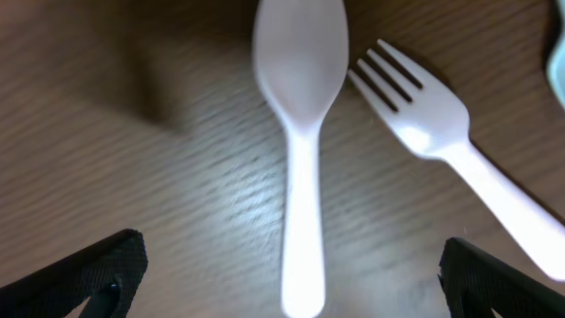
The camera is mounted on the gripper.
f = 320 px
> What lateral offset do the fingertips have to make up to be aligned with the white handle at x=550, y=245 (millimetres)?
Roughly 127 mm to the right.
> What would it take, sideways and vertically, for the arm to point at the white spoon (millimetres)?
That's 4 mm to the right and 53 mm up.
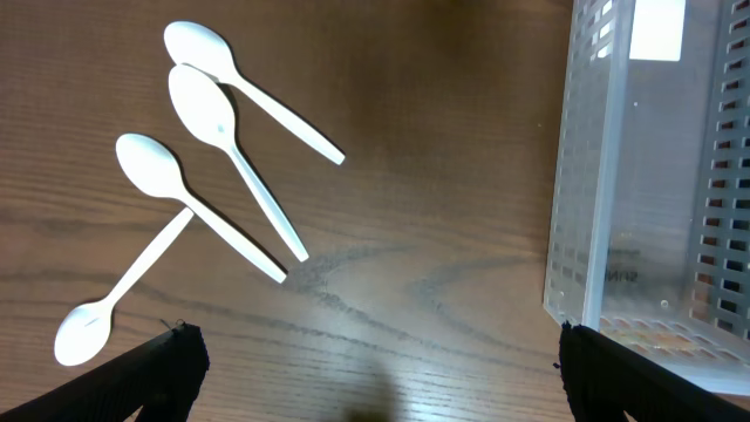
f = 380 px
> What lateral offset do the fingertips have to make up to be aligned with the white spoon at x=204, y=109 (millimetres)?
Roughly 129 mm to the left.
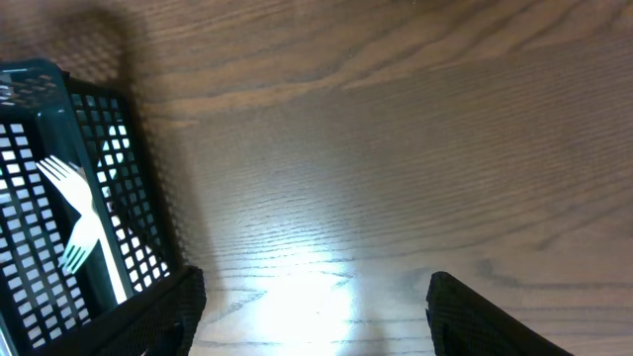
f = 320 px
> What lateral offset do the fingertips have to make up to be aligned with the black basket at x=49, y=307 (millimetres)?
Roughly 251 mm to the left.
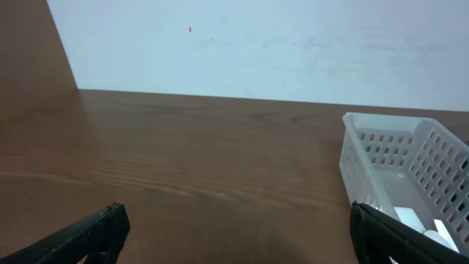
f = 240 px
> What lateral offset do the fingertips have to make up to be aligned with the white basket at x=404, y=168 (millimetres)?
Roughly 263 mm to the right.
